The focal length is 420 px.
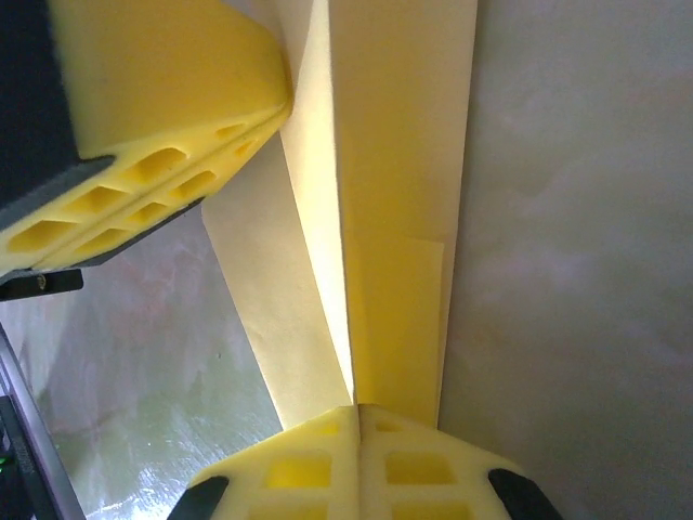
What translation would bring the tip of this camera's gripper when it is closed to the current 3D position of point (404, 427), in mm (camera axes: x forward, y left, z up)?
(-15, -8, 6)

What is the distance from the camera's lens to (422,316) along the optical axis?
0.283ft

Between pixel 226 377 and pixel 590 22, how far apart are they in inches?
5.16

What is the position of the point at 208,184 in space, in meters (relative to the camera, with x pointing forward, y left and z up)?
(0.094, 0.031, 0.017)

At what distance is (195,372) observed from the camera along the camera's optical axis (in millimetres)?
152

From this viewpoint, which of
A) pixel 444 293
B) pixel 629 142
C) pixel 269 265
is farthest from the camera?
pixel 269 265

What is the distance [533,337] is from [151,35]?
0.256 ft

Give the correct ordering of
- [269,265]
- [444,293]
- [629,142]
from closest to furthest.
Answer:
[629,142], [444,293], [269,265]

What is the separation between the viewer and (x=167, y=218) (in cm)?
9.9

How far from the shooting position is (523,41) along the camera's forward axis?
7.5 centimetres

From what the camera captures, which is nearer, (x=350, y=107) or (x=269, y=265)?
(x=350, y=107)

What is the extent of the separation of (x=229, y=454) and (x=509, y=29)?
0.458 feet

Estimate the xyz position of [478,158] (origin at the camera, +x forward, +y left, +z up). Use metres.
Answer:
(0.080, -0.025, 0.019)

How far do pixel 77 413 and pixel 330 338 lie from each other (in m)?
0.220

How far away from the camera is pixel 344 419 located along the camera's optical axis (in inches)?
3.21

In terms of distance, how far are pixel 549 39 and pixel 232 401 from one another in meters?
0.128

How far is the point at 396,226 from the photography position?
0.086 meters

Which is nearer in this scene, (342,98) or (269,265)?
(342,98)

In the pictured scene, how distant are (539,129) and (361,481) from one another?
6.5 cm

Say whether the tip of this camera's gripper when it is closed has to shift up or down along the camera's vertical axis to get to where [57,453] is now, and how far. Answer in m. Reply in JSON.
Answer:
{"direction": "down", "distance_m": 0.088}

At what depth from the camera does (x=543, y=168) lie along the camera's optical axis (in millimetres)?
72

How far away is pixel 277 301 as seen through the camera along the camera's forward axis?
0.119m

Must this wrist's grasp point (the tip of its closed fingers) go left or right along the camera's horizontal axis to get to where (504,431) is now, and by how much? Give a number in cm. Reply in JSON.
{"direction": "right", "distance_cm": 2.6}

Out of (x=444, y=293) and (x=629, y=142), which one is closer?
(x=629, y=142)

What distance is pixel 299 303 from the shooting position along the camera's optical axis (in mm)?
113

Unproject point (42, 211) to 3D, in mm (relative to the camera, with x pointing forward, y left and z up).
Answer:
(63, 46, 7)

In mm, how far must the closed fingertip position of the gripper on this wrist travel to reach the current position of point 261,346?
43
